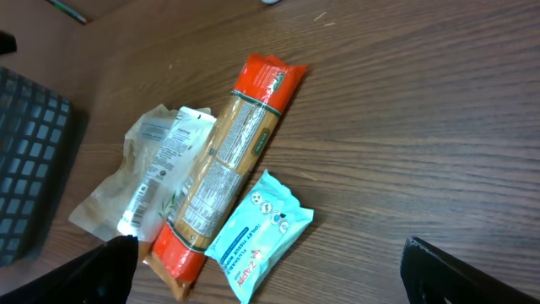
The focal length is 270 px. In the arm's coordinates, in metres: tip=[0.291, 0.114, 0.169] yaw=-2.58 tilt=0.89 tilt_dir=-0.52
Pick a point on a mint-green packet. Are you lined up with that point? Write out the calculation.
Mint-green packet: at (268, 220)
Going straight down, the gripper lands at: (369, 248)
Gap right in the picture: about -0.091 m
Gap up in the picture: about 0.026 m
Picture right, in the arm's axes = (cos(yaw), sin(yaw)) = (cos(-2.58), sin(-2.58)) = (-0.846, -0.533)
Picture up, in the arm's axes = (-sin(yaw), cos(yaw)) = (0.533, -0.846)
Move = gap right * picture right + gap up * picture up = -0.091 * (-0.846, -0.533) + 0.026 * (0.533, -0.846) = (0.091, 0.027) m
Goal = tip + move = (0.291, 0.114) + (0.091, 0.027) = (0.382, 0.141) m
Distance to move = sqrt(0.091^2 + 0.027^2) = 0.095 m
Lined up (within 0.02 m)? 0.095 >= 0.02, so no
